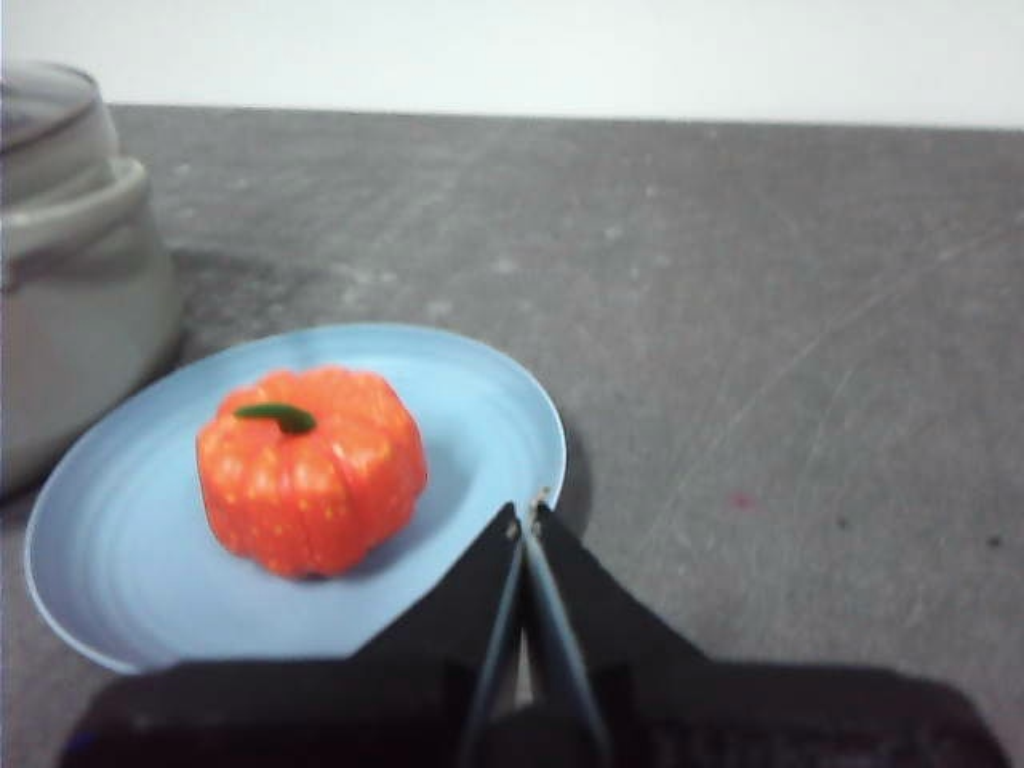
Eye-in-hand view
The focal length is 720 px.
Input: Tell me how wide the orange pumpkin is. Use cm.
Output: I'd estimate 7.5 centimeters.
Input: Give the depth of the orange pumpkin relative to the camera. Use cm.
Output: 23.9 centimeters from the camera.
